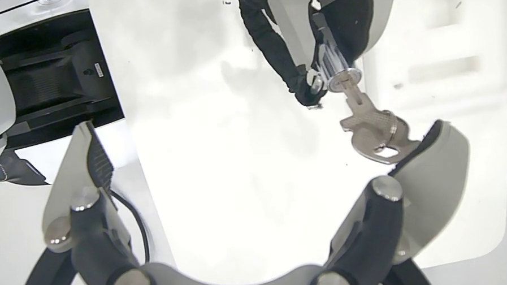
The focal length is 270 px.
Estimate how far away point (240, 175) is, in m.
0.458
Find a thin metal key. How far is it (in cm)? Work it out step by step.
Pixel: (375, 130)
Endpoints: (352, 146), (381, 110)
Apparent size = sqrt((381 - 352)^2 + (146 - 110)^2) = 46 px
Real size ≈ 2.0 cm
Depth = focal length * real size / apparent size = 270 * 2.0 / 46 = 11.7 cm
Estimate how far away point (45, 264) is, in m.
0.074
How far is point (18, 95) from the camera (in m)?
0.696
